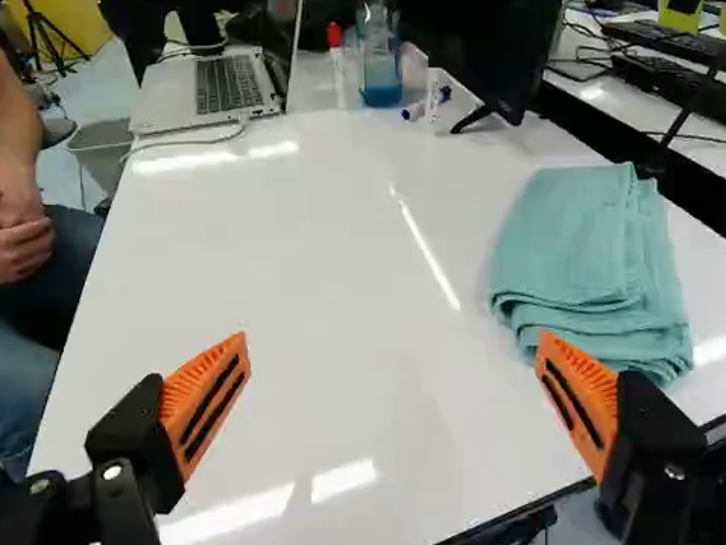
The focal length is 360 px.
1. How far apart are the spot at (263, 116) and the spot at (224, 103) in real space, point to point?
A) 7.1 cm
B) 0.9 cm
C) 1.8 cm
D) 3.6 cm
A
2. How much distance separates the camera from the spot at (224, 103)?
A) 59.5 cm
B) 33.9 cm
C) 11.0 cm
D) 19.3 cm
A
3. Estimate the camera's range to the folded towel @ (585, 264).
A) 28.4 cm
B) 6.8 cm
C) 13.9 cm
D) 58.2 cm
A
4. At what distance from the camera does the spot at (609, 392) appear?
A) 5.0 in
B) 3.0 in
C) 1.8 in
A
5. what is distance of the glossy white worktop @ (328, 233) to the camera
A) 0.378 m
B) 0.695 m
A
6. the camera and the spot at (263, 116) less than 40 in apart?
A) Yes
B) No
A
